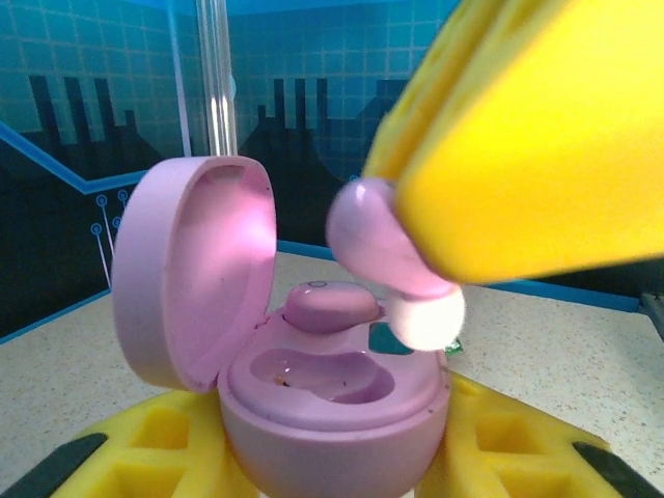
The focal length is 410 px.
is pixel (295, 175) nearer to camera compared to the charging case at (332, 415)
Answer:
No
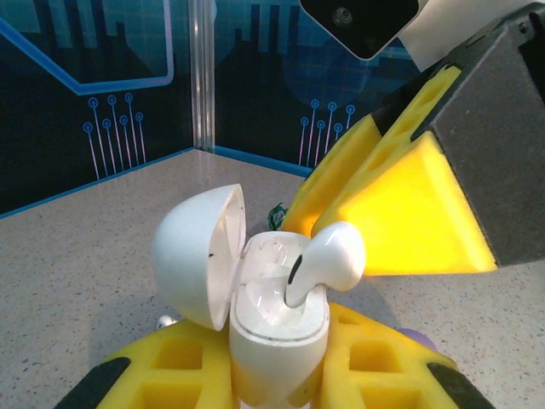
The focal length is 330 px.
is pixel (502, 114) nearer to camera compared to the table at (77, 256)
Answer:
Yes
